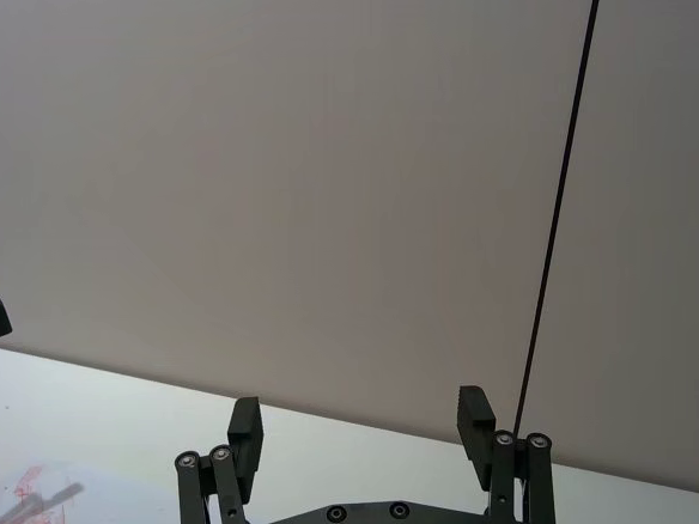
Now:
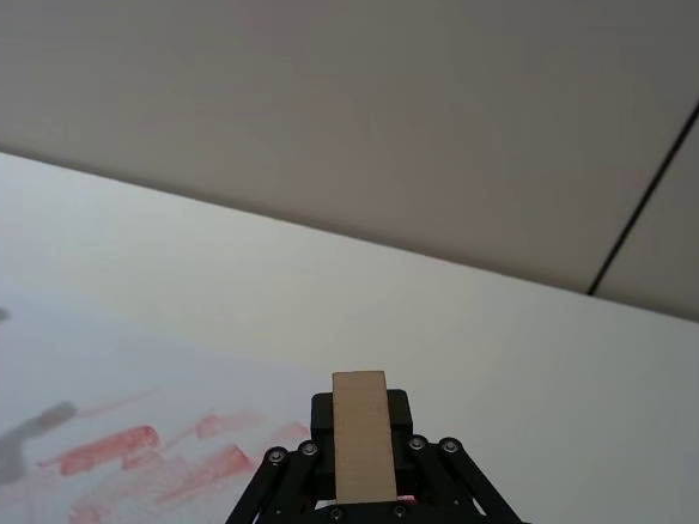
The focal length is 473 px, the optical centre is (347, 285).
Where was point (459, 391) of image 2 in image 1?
out of view
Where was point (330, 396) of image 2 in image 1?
on the gripper
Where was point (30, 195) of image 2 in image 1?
[101, 396]
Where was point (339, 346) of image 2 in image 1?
[314, 502]
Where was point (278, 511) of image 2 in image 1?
on the gripper
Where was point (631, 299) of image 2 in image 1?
hidden
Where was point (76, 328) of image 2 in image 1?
[128, 495]
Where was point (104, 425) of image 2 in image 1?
out of view
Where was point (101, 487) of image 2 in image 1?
out of view
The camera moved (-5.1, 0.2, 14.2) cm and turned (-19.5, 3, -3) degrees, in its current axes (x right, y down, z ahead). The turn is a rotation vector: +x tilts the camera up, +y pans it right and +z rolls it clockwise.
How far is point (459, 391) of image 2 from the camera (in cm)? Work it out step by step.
Match in image 1: out of view, so can't triangulate
Depth ≈ 27.1 cm
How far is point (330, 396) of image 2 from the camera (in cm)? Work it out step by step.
Match in image 1: it moves with the camera, so can't triangulate
Depth ≈ 16.4 cm
